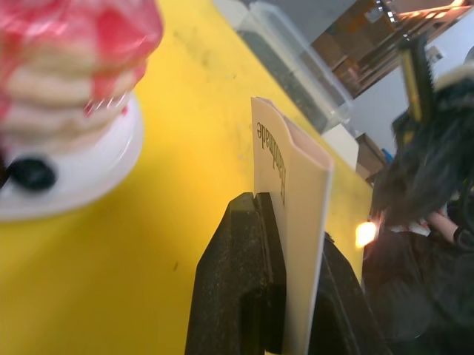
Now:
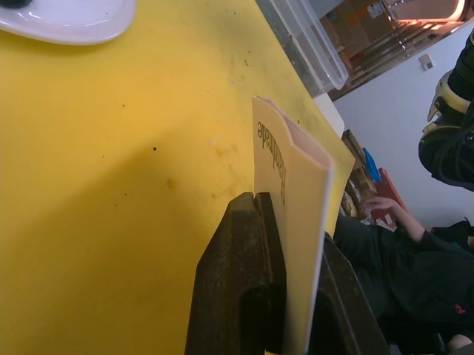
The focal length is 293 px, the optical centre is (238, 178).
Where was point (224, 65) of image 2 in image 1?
[229, 138]
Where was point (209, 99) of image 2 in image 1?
[217, 186]
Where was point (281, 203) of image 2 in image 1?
on the gripper
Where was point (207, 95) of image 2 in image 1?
[215, 183]
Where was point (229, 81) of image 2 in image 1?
[235, 155]
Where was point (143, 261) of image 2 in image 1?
out of view
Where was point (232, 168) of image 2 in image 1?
hidden
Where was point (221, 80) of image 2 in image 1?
[227, 159]
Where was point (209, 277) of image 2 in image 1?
on the gripper
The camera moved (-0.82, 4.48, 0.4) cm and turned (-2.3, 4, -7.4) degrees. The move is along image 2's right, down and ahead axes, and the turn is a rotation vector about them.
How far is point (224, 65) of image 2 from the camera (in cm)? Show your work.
Same point in image 1: (229, 138)
Lens distortion: small
Corrected for the turn = (229, 138) rotated by (2.3, -4, 7.4) degrees = (214, 124)
Parallax in y = 124 − 65 = 59 px
Pixels from centre = 124 − 178 = -54 px
Depth = (focal length × move down − pixels from centre × move ahead) ÷ parallax = (293 × 4.48 − (-54) × 0.4) ÷ 59 = (1312.64 − (-21.6)) ÷ 59 = 1334.24 ÷ 59 = 22.6 cm
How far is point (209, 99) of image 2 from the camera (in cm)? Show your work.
Same point in image 1: (217, 186)
Lens distortion: small
Corrected for the turn = (217, 186) rotated by (2.3, -4, 7.4) degrees = (196, 170)
Parallax in y = 170 − 99 = 71 px
Pixels from centre = 170 − 178 = -8 px
Depth = (focal length × move down − pixels from centre × move ahead) ÷ parallax = (293 × 4.48 − (-8) × 0.4) ÷ 71 = (1312.64 − (-3.2)) ÷ 71 = 1315.84 ÷ 71 = 18.5 cm
